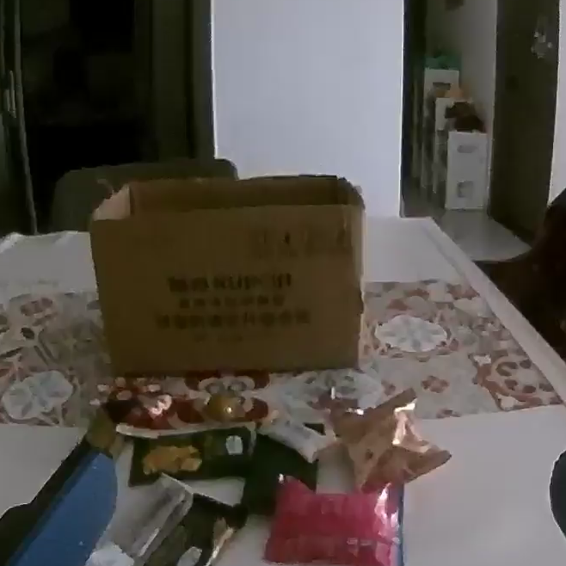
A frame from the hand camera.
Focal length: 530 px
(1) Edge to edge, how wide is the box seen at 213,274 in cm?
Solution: about 22.8 cm
